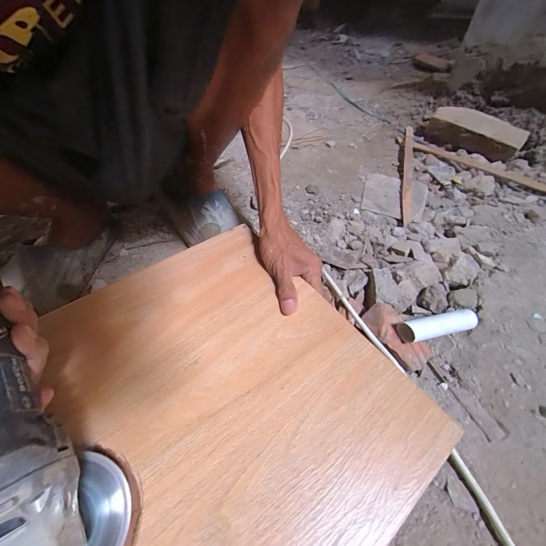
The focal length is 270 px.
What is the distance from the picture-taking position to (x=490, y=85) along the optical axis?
0.83 metres

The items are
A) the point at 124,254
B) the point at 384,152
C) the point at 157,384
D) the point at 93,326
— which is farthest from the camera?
the point at 384,152

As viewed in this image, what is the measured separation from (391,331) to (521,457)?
19.6cm

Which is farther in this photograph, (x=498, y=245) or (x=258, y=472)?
(x=498, y=245)

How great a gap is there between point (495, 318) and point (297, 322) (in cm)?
32.7

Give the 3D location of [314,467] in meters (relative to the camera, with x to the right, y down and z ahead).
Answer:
(0.038, 0.180, 0.245)

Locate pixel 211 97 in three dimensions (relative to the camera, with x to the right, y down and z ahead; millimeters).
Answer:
(-64, -182, 275)

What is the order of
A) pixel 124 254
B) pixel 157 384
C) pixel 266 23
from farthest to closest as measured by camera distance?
1. pixel 124 254
2. pixel 157 384
3. pixel 266 23

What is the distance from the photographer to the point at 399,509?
22.9cm

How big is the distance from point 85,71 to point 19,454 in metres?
0.32

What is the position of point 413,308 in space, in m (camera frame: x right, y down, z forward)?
(0.247, 0.062, 0.467)

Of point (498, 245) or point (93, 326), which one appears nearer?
point (93, 326)

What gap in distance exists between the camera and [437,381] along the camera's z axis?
37.7 cm

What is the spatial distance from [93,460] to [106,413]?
0.143 feet

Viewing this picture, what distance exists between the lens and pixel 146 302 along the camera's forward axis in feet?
1.14

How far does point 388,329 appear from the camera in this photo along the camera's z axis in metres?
0.40

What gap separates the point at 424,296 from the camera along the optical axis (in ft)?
1.53

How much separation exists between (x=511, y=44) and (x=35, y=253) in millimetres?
1238

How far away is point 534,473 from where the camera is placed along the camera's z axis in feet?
1.00

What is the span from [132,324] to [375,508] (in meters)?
0.31

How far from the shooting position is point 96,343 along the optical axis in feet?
1.02

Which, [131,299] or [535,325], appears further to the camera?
[535,325]

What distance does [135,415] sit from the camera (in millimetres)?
265
